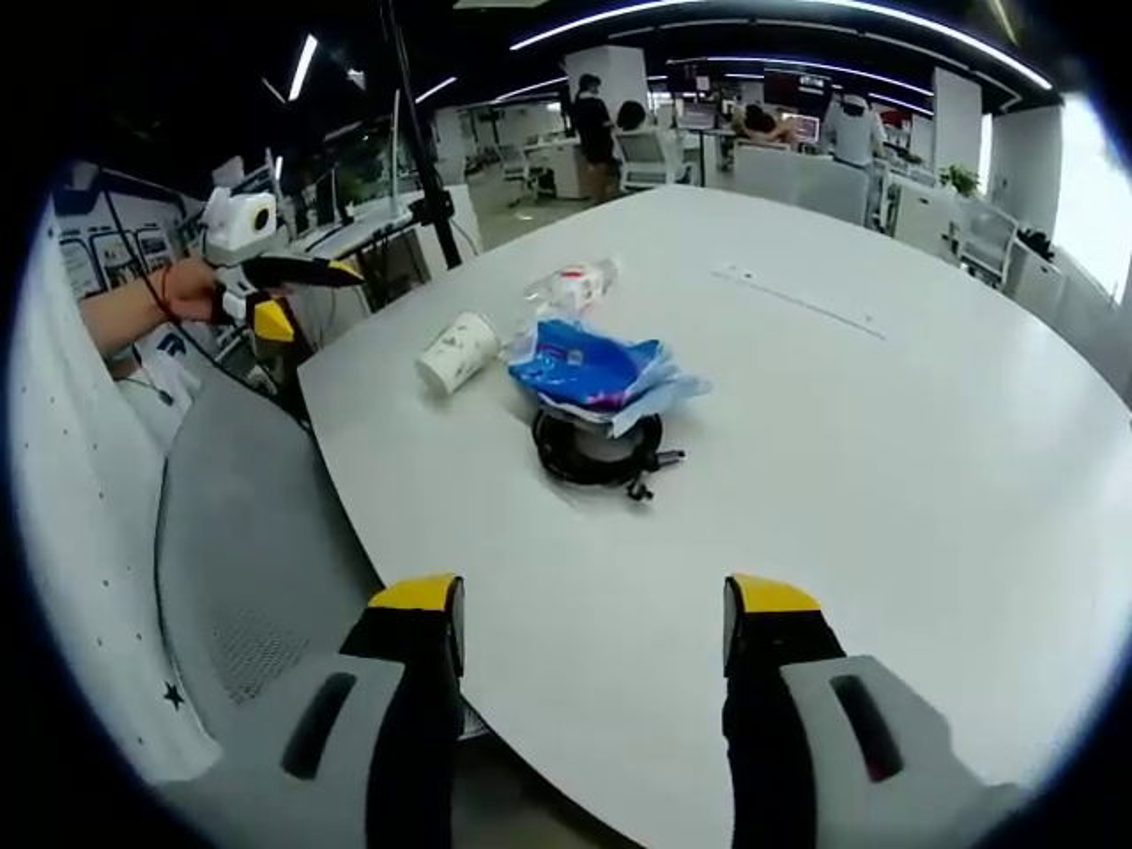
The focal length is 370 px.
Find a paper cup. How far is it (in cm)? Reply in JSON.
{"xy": [466, 345], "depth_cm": 37.3}
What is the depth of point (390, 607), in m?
0.08
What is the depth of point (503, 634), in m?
0.21
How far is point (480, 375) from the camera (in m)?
0.41
